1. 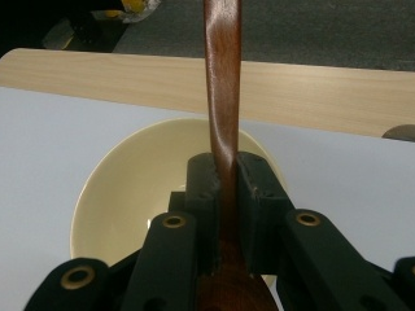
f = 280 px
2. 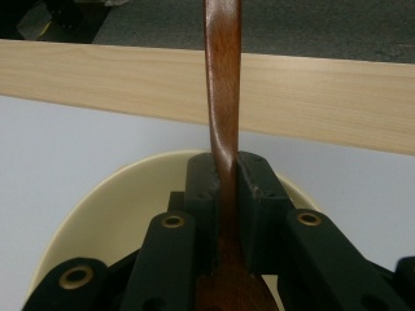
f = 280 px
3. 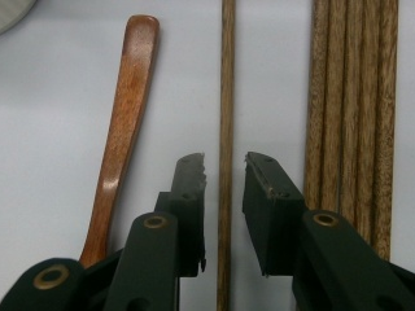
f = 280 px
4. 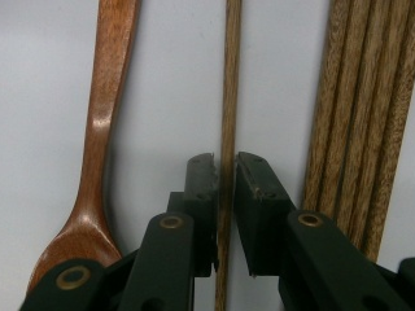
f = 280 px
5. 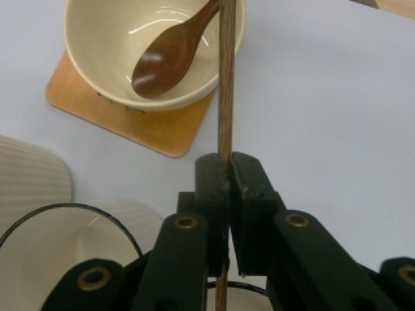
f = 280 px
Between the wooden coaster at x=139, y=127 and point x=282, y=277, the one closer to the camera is point x=282, y=277.
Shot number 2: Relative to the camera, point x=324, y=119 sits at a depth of 215 millimetres.
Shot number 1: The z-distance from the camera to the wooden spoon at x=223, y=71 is 94 millimetres.
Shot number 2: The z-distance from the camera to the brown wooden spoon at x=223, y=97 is 90 millimetres.
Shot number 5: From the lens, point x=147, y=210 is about 216 millimetres away.
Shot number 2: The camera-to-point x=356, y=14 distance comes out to 1080 millimetres.
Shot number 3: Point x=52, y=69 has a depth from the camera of 138 millimetres.
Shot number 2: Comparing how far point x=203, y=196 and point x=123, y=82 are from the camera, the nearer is point x=203, y=196.
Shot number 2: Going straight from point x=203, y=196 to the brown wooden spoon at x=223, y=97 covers 33 millimetres.
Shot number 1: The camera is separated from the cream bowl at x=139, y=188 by 195 millimetres.
